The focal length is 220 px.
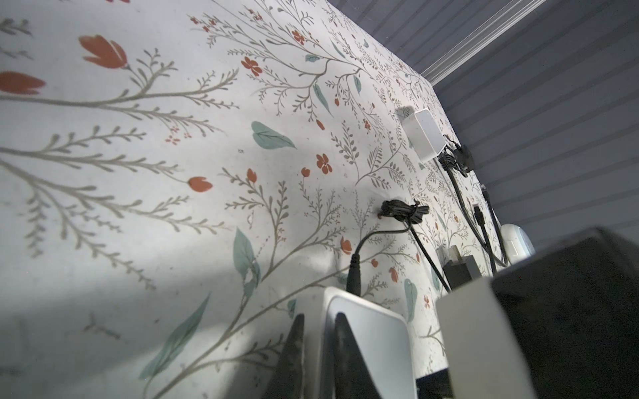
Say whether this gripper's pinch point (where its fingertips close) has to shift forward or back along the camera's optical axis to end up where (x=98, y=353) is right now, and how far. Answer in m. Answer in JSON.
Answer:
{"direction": "back", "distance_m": 0.028}

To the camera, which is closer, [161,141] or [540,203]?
[161,141]

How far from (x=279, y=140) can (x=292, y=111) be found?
0.033 m

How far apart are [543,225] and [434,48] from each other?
503 mm

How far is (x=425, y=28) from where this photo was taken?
1.653 ft

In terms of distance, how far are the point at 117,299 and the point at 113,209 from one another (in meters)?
0.029

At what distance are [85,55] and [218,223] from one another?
8.2cm

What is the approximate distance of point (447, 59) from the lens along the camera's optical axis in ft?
2.089

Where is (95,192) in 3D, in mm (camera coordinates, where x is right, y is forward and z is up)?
(-78, 78, 3)

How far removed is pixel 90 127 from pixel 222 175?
0.049m

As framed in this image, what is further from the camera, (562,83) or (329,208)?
(562,83)

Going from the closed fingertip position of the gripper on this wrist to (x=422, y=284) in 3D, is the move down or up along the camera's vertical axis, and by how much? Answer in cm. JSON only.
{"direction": "down", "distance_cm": 2.2}

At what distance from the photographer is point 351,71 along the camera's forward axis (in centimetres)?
28.0

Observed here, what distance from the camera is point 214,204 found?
0.105 meters

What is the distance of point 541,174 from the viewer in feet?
1.804

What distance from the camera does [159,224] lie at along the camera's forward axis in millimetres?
88

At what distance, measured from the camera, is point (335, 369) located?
0.267ft

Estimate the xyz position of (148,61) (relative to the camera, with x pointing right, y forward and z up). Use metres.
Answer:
(-0.083, 0.108, 0.063)

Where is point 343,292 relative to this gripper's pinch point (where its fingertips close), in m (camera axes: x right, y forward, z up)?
(0.012, 0.013, 0.010)

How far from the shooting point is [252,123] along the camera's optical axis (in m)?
0.139

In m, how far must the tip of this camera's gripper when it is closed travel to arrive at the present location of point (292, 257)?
0.039

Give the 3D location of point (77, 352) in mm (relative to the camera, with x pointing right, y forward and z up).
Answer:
(-69, 63, -40)

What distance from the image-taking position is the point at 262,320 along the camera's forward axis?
100mm

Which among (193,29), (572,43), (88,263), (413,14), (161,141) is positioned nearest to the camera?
(88,263)

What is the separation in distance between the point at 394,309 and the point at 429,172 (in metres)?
0.237

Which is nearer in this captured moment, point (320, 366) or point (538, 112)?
point (320, 366)

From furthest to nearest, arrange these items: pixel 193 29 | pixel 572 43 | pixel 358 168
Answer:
1. pixel 572 43
2. pixel 358 168
3. pixel 193 29
